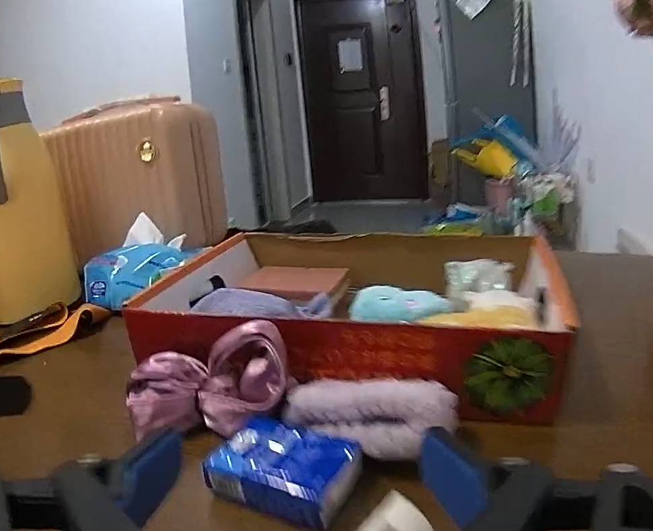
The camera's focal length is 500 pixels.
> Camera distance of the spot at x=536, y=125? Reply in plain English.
That's 2.78 m.
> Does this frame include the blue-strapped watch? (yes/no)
No.
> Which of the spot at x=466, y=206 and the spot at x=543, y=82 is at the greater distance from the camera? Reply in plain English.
I'd go with the spot at x=466, y=206.
